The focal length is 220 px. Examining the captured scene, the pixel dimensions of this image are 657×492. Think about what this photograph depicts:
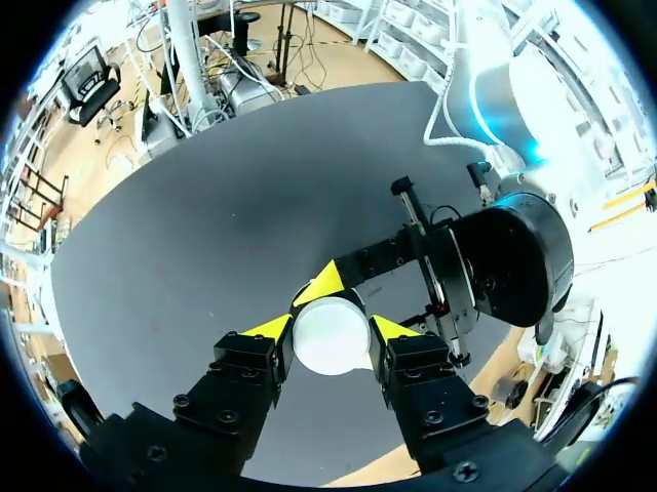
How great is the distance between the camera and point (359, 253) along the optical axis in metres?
0.134

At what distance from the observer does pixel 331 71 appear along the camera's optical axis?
4.620 feet

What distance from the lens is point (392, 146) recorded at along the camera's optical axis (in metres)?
0.379

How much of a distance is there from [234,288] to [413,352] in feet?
0.842

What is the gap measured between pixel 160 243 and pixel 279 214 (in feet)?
0.649

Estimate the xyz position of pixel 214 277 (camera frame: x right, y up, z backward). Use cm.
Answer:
(-16.5, -4.8, -26.4)

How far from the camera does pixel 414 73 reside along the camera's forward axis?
4.467 ft

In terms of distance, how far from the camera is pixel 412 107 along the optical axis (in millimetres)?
429

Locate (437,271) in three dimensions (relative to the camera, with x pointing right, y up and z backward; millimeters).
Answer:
(66, -18, -124)

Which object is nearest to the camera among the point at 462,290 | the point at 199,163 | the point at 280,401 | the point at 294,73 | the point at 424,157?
the point at 462,290

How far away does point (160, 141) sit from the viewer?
72.2 cm

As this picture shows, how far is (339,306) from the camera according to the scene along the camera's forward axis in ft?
0.306

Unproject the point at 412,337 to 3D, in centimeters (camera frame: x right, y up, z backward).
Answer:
(3.5, -4.2, -8.4)

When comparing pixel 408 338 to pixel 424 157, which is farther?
pixel 424 157

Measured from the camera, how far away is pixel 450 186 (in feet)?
1.279

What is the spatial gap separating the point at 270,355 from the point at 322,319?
0.093ft

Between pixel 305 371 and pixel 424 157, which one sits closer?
pixel 305 371

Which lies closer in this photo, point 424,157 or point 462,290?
point 462,290

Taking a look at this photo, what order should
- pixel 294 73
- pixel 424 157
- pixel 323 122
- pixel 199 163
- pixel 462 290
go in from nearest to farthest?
pixel 462 290, pixel 199 163, pixel 323 122, pixel 424 157, pixel 294 73

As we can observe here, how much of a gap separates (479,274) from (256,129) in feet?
1.257

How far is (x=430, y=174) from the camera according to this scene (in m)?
0.383

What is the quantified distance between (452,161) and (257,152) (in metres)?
0.407

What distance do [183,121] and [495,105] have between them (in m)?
1.093
